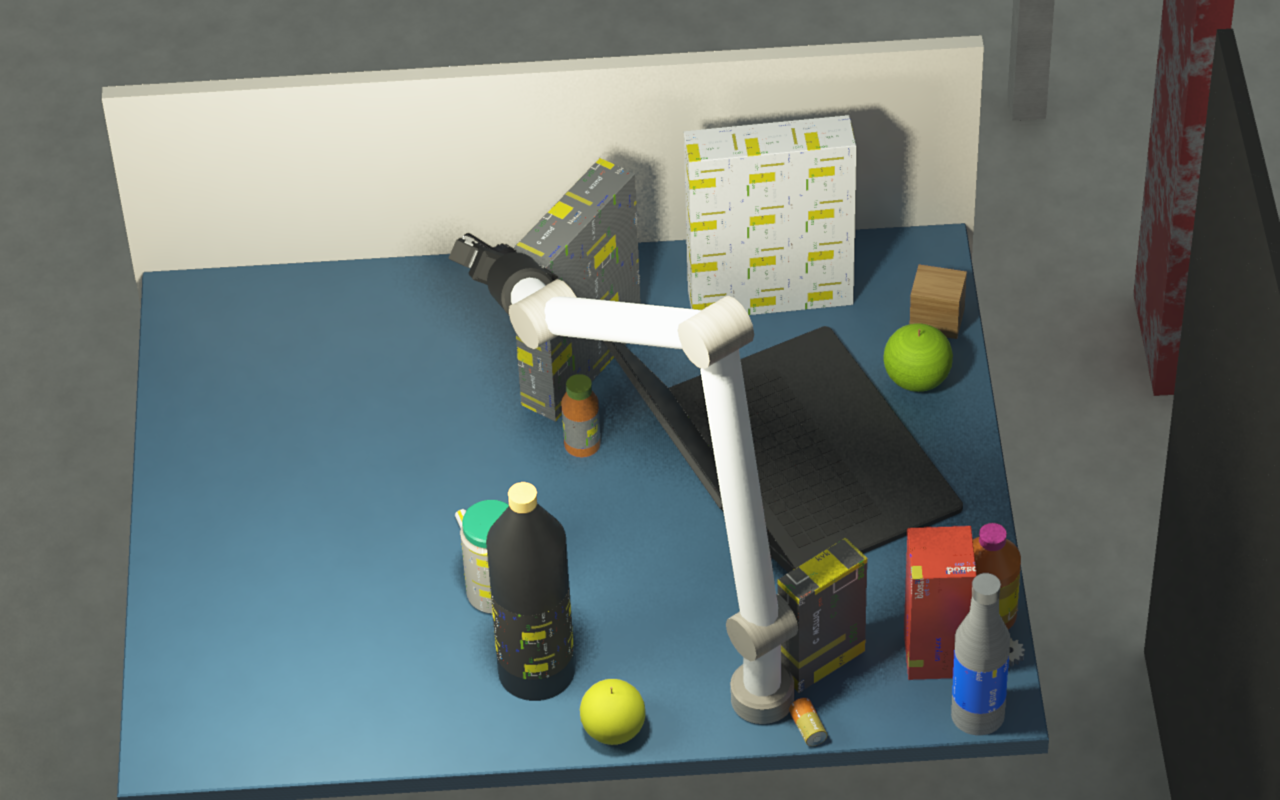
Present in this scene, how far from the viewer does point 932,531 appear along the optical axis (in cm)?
411.2

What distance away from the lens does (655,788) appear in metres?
5.258

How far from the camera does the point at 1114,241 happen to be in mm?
5957

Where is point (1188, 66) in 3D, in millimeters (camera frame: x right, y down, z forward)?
(774, -471, 5229)

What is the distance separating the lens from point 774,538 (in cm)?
433.2

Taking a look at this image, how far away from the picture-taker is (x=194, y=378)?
4546mm

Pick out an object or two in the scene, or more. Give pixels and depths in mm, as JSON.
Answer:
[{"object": "bottle", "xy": [530, 598], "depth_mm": 4061}]

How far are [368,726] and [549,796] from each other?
3.624ft

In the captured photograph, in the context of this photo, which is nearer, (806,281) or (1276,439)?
(1276,439)

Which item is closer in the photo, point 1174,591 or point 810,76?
point 810,76

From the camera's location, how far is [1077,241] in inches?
234.63

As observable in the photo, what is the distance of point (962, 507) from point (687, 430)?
1.108 feet

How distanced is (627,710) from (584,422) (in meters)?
0.431

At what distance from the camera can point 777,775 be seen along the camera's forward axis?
17.280 ft

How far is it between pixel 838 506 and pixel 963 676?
35.4 centimetres

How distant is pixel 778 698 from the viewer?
414.7 centimetres

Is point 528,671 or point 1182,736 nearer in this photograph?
point 528,671

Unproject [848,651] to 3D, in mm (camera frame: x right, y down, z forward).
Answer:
(237, 286, 4209)
